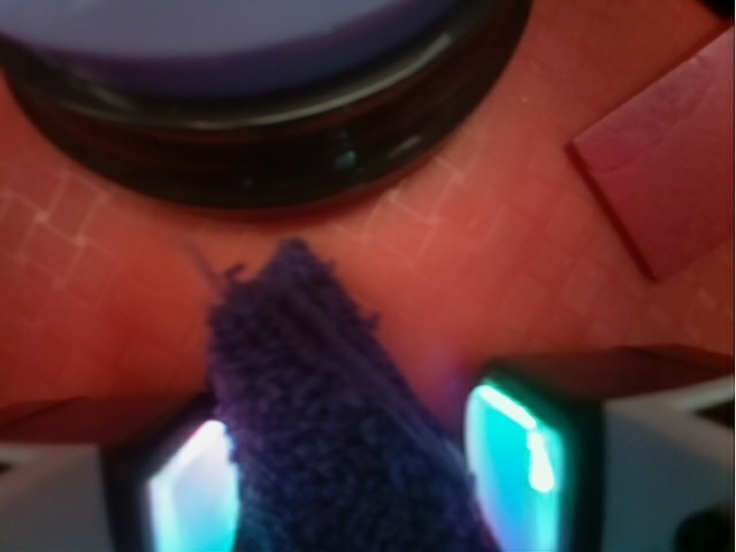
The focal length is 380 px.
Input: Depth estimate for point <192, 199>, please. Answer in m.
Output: 0.053 meters from the camera.
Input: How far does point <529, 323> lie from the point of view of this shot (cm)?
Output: The depth is 6.3 centimeters.
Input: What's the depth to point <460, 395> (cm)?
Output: Roughly 6.2 centimeters from the viewpoint.
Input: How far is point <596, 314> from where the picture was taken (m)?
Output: Estimated at 0.064 meters.
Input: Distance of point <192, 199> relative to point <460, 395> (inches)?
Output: They're about 2.0 inches apart.
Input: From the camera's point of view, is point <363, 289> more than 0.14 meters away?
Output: No
